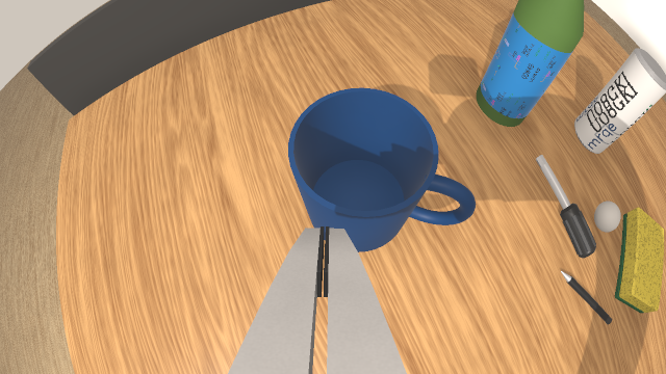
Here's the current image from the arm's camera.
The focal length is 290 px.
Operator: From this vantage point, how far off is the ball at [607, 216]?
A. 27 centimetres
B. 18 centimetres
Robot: B
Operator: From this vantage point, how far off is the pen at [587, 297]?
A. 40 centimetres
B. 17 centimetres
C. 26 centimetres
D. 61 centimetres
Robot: B
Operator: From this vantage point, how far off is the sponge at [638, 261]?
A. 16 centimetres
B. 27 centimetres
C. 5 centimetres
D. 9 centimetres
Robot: A
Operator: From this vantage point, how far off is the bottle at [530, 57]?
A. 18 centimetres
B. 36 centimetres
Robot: A
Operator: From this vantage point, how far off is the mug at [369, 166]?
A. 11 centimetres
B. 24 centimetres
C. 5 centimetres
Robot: B
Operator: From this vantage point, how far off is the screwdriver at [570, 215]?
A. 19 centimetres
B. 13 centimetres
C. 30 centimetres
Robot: A
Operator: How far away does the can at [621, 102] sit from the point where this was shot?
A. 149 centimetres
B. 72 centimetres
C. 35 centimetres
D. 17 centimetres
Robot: D
